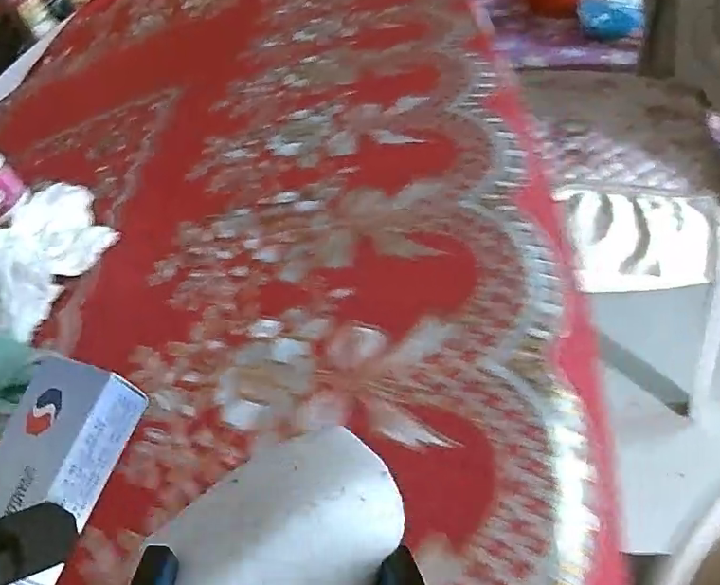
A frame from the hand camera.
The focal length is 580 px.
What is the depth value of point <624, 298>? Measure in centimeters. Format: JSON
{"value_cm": 113.9}
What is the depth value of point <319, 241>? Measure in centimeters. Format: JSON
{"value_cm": 31.6}
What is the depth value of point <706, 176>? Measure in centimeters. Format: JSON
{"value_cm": 70.0}
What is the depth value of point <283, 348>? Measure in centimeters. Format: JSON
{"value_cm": 27.1}
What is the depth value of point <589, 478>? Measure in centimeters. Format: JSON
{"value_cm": 20.2}
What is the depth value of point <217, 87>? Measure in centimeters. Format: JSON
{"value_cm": 50.8}
